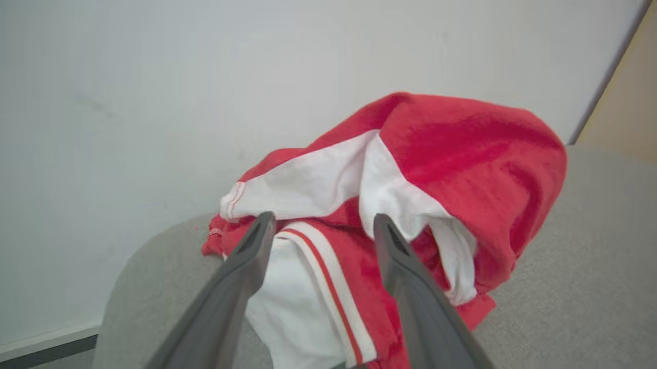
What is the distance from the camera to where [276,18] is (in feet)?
0.994

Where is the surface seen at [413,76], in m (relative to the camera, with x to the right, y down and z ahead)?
(0.146, -0.218, 0.422)

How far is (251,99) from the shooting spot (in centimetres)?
34.2

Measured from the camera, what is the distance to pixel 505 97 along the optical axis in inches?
21.08

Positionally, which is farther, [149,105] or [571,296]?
[149,105]

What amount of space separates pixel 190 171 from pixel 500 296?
390mm

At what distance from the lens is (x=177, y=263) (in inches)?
8.49

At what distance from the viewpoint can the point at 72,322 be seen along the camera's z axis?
0.409m

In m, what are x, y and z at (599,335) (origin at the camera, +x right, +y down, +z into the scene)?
(0.174, 0.084, 0.147)

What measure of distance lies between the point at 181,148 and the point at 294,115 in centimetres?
16.4

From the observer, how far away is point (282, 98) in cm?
35.8

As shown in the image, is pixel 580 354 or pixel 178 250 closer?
pixel 580 354

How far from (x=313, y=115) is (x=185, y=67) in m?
0.179

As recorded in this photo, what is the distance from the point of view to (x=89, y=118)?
279mm

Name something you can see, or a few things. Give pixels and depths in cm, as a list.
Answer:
- large grey woven sofa seat (591, 246): 22.1 cm

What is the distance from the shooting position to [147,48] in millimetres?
268

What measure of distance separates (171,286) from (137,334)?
39 mm

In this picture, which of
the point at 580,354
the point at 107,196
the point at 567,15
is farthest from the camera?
the point at 567,15
